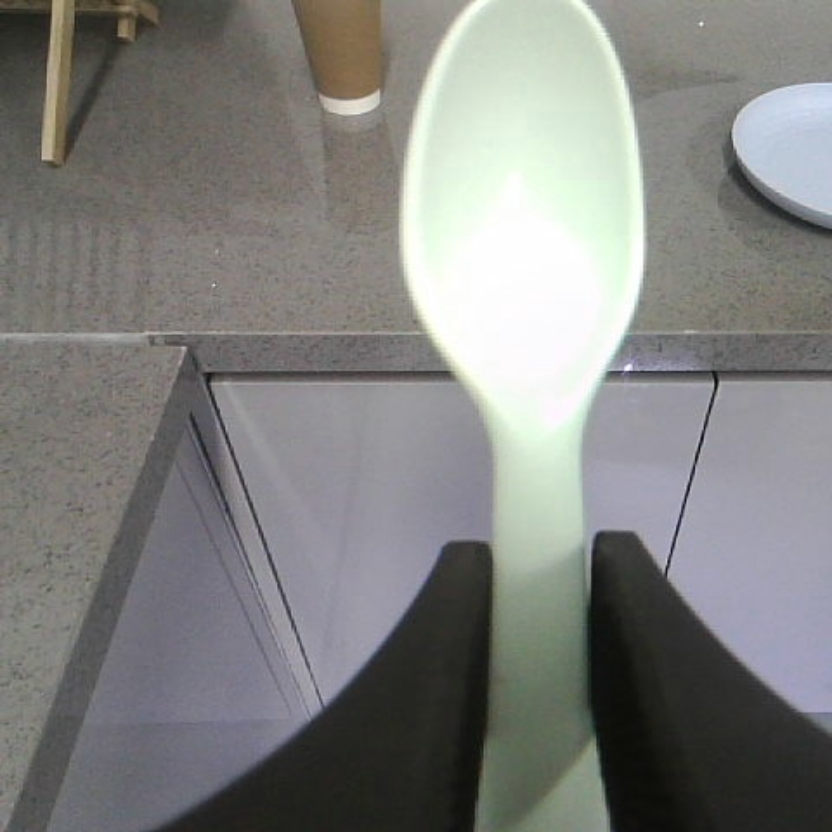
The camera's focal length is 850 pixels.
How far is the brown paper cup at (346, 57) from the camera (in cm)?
75.7
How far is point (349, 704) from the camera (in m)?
0.077
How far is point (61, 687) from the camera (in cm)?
43.7
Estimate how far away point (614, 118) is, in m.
0.150
